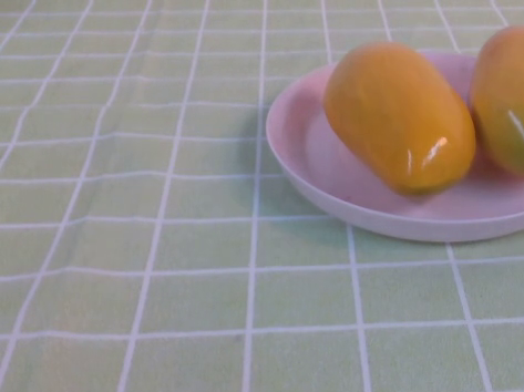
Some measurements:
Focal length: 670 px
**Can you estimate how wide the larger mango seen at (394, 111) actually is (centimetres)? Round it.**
Roughly 6 centimetres.

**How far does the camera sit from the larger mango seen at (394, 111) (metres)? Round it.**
Roughly 0.33 metres.

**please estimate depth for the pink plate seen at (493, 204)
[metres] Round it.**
Roughly 0.35 metres.

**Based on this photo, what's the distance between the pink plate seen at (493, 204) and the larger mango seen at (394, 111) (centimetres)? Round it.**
Roughly 7 centimetres.

